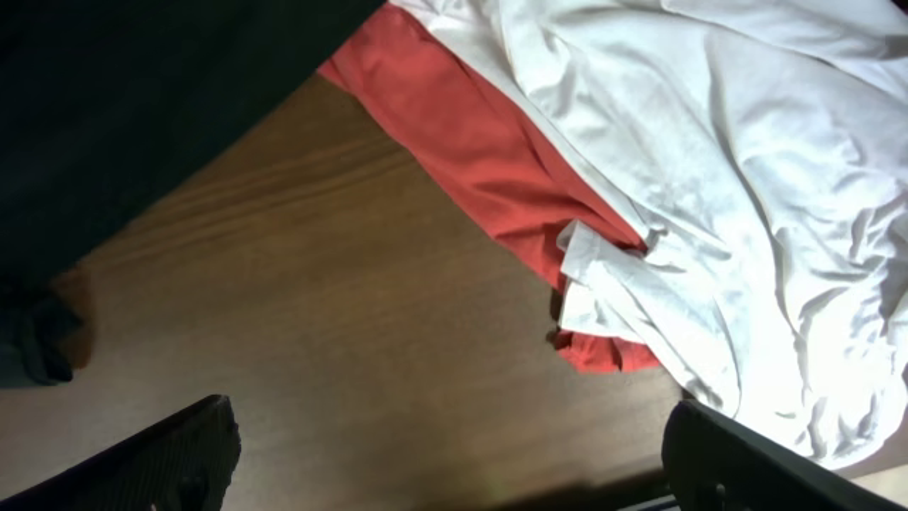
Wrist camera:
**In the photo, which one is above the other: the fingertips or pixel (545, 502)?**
the fingertips

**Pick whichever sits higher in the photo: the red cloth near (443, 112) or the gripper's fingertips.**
the red cloth near (443, 112)

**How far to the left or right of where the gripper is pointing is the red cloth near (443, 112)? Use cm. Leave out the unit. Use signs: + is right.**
-0.6

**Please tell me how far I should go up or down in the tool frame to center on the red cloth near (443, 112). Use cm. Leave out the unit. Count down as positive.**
-2.9

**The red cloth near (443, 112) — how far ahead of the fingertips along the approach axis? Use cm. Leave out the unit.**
24.6

